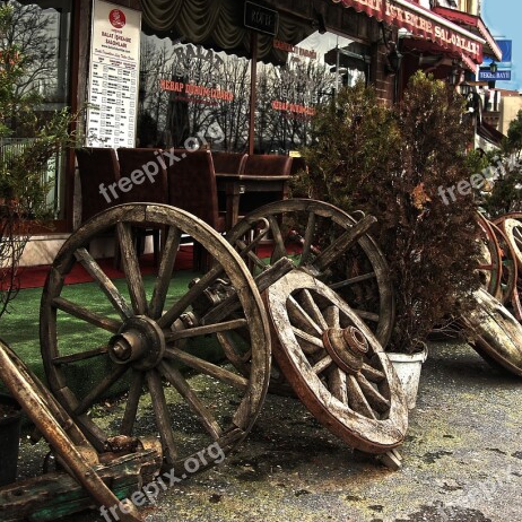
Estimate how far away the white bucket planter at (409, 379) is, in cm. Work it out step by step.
Opposite edges: (409, 353), (409, 410)
Actual span ≈ 33.4 cm
Span in pixels = 410 - 353 = 57 px
Focal length ≈ 770 px
Distance from the camera = focal length · actual span / span in pixels = 770 · 33.4 / 57 = 451.2 cm
